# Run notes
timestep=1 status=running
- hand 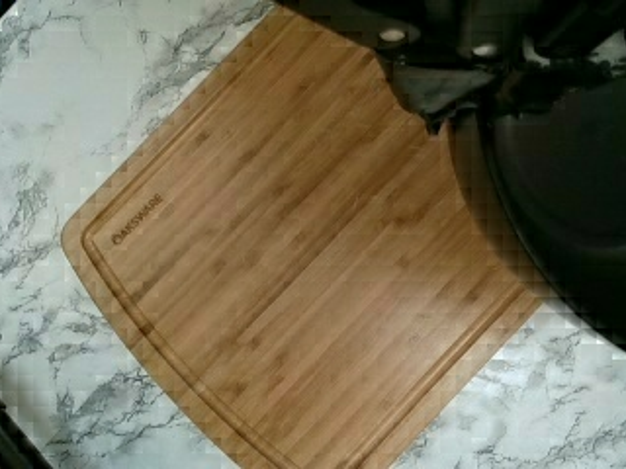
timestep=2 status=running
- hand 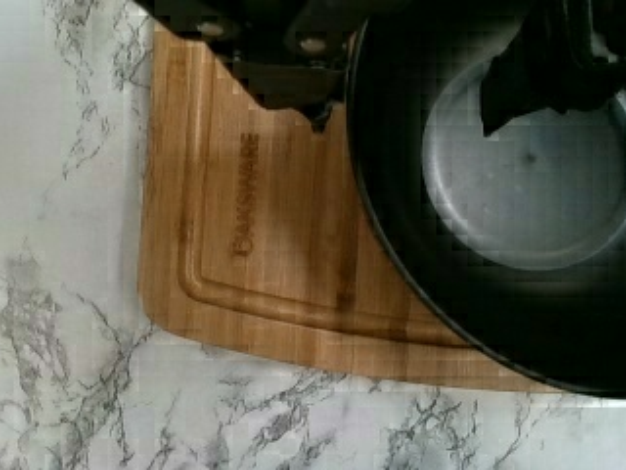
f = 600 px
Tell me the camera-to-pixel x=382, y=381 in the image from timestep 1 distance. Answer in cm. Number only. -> 42.3
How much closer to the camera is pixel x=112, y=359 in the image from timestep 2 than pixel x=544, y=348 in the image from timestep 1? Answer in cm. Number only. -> 17.1
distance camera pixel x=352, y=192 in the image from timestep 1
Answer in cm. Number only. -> 44.3
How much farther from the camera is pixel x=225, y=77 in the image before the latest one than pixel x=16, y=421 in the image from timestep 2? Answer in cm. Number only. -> 22.9
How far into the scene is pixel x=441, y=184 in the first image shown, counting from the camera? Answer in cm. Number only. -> 43.3
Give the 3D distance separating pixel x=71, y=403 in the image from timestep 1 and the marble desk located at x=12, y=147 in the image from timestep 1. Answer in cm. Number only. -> 21.6
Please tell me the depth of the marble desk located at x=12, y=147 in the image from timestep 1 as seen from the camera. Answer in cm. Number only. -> 51.8
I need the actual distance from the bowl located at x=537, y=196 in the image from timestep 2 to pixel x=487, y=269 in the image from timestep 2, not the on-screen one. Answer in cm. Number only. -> 3.7
